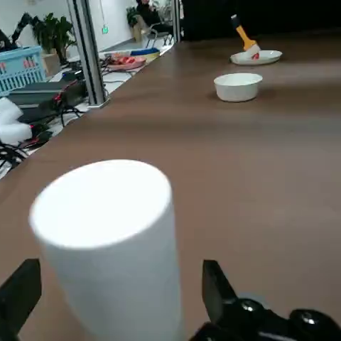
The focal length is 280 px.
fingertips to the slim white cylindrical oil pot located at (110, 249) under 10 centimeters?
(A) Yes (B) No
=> A
